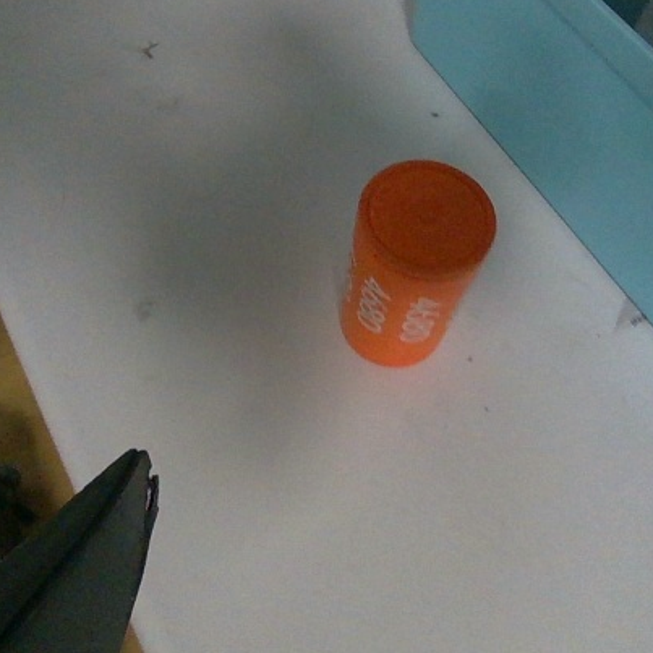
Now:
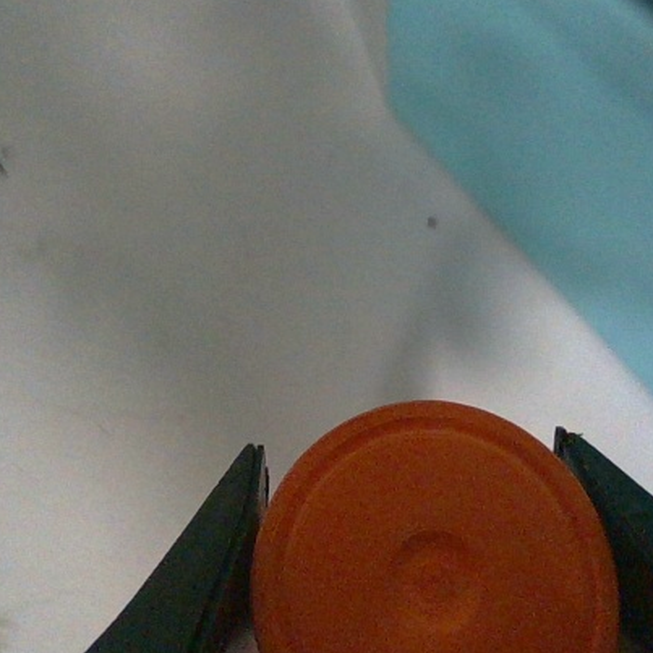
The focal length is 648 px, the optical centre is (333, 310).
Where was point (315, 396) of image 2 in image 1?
[351, 205]
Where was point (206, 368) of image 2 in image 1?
[282, 183]
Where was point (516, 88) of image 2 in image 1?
[493, 12]
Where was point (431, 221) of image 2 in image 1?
[434, 114]
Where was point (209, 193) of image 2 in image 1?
[289, 83]
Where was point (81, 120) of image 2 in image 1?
[204, 30]
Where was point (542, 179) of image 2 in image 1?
[506, 74]
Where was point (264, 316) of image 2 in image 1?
[322, 157]
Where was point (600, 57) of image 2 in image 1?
out of view
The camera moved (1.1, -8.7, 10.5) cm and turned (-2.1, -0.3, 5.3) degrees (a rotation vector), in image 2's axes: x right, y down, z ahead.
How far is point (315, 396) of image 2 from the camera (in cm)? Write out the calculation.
Same point in image 1: (351, 205)
Lens distortion: small
Without the rotation = (351, 205) rotated by (2.1, 0.3, -5.3) degrees = (344, 179)
Parallax in y = 179 - 396 = -217 px
Pixels from centre = 179 - 310 = -131 px
Depth = (focal length × move down - pixels from centre × move ahead) / parallax = (648 × (-8.7) - (-131) × 10.5) / (-217) = (-5637.6 - (-1375.5)) / (-217) = -4262.1 / (-217) = 19.6 cm
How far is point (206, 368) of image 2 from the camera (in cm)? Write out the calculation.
Same point in image 1: (282, 183)
Lens distortion: small
Without the rotation = (282, 183) rotated by (2.1, 0.3, -5.3) degrees = (272, 163)
Parallax in y = 163 - 368 = -205 px
Pixels from centre = 163 - 310 = -147 px
Depth = (focal length × move down - pixels from centre × move ahead) / parallax = (648 × (-8.7) - (-147) × 10.5) / (-205) = (-5637.6 - (-1543.5)) / (-205) = -4094.1 / (-205) = 20.0 cm
